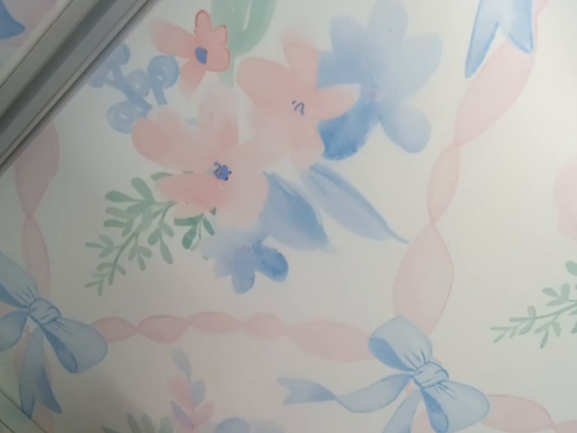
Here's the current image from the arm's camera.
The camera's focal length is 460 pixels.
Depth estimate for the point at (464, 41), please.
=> 34.3 cm
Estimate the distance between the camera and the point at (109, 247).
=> 43.2 cm
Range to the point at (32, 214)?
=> 42.8 cm
